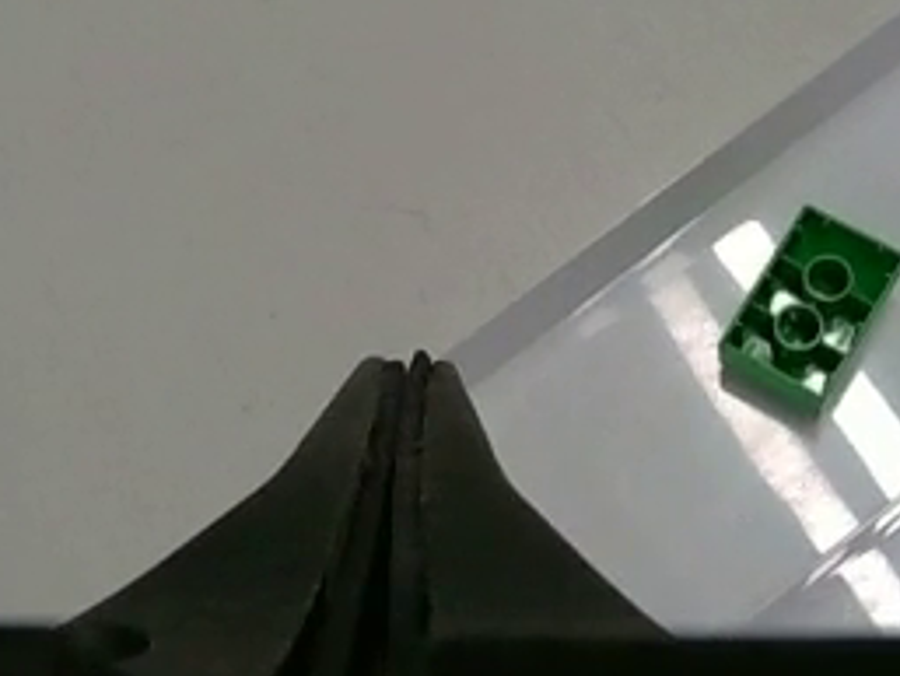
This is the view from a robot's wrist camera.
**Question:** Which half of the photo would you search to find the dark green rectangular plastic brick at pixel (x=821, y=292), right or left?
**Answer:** right

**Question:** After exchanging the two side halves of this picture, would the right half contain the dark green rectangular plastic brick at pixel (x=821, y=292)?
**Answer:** no

